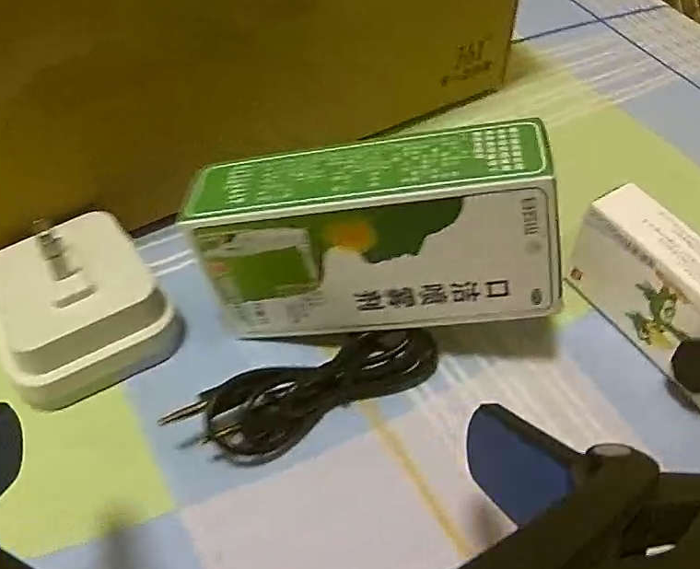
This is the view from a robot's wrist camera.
is the surface at (28, 206) behind the surface at (615, 495) depth-wise
Yes
the camera and the surface at (87, 153) less than 0.4 metres apart?
Yes
i need the depth for the surface at (51, 364)
Report lengths in meters. Just the number.
0.208
I want to know how far the surface at (352, 410) is from the surface at (615, 495). Report lengths in meters. Just the number.
0.144
Depth reading at the surface at (345, 463) (meters)? Just the number.
0.212
How do the surface at (352, 410) and the surface at (84, 4) compare, which is closer to the camera?
surface at (84, 4)
What's the length of the vector from the surface at (51, 364) to the surface at (28, 206) (meters)? Just the number.
0.063
